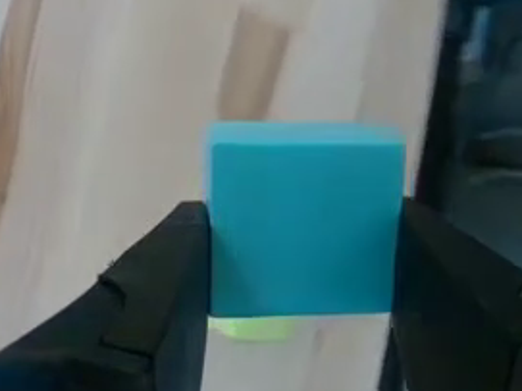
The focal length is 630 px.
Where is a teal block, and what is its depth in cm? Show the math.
Location: (303, 178)
Opposite edges: (305, 124), (305, 314)
Span in pixels = 314 − 124 = 190 px
Physical span ≈ 3.0 cm
Distance from the camera = focal length × physical span ÷ span in pixels = 630 × 3.0 ÷ 190 = 9.9 cm
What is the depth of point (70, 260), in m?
0.235
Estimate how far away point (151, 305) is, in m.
0.068
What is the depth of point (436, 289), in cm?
7.9
